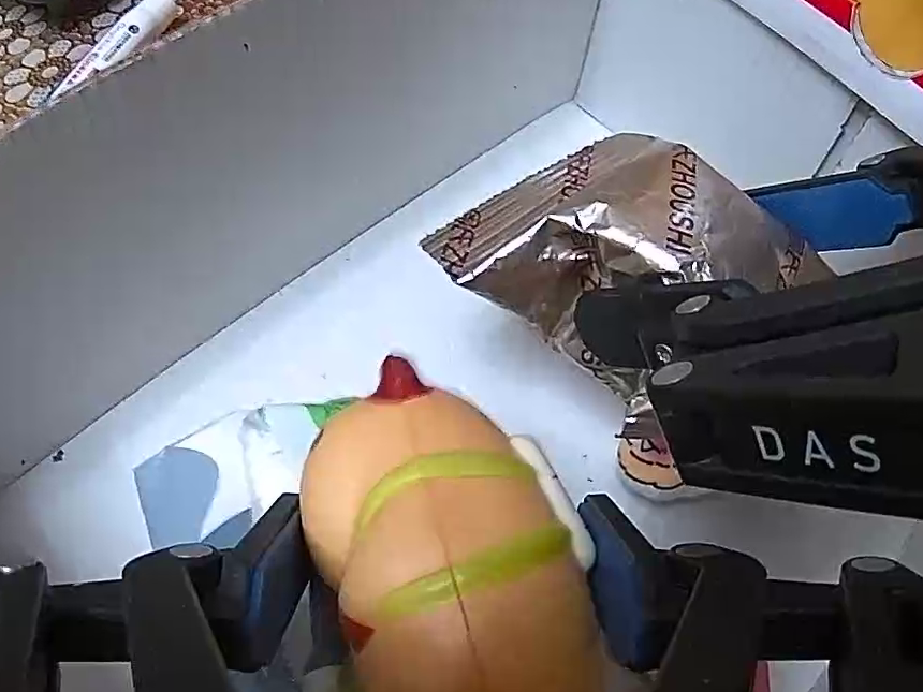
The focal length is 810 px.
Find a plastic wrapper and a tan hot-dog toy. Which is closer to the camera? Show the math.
Plastic wrapper: pixel (634, 203), depth ≈ 18.5 cm
Tan hot-dog toy: pixel (467, 615), depth ≈ 11.2 cm
Comparison: 11.2 < 18.5
Closer to the camera: tan hot-dog toy
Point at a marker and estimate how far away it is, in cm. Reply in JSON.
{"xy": [145, 18], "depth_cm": 30.8}
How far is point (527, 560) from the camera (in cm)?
11.7
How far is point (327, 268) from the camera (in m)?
0.262
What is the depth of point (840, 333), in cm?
10.9
